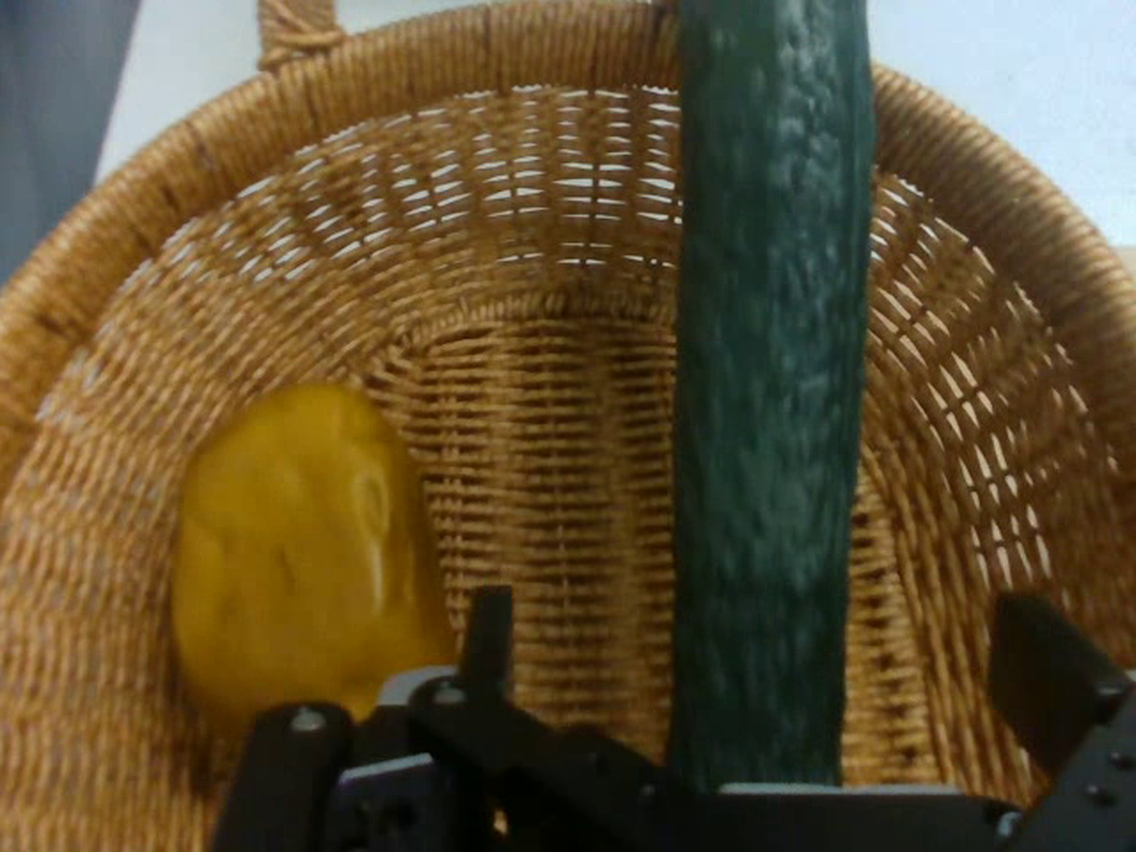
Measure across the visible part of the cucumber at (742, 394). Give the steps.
Real span ≈ 3.5 cm
Edges: (676, 393), (859, 396)
Span in the image = √((859 − 676)² + (396 − 393)²) = 183 px
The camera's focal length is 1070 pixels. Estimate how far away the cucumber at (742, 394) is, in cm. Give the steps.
Depth = focal length × real span / span in the image = 1070 × 3.5 / 183 = 20.5 cm
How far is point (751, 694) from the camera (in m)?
0.195
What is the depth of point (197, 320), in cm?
28.0
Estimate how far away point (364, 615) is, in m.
0.228
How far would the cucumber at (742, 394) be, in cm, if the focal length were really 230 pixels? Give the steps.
Depth = focal length × real span / span in the image = 230 × 3.5 / 183 = 4.4 cm
